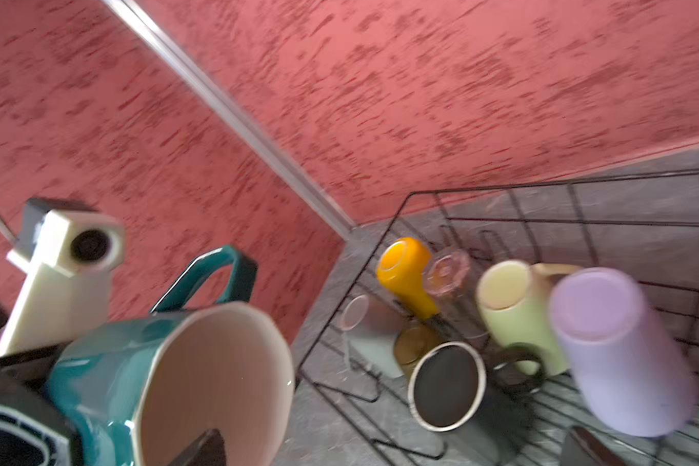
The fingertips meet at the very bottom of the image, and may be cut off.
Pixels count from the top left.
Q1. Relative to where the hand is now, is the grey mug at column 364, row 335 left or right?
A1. left

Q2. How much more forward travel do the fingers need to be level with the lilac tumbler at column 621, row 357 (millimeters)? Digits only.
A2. 117

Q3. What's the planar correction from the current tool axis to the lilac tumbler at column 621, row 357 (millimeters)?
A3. right by 156, down by 75

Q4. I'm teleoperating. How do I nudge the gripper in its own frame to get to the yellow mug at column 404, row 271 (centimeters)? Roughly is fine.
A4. right by 2, down by 14, forward by 35

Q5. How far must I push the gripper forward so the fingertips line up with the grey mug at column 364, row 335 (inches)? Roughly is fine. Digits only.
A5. 12

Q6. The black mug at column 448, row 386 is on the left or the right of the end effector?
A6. right

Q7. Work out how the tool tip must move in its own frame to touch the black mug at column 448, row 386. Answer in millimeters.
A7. right by 54, down by 157, forward by 172

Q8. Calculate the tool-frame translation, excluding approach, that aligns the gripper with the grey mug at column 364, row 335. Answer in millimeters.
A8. left by 32, down by 202

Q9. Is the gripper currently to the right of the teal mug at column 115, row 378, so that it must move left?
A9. yes

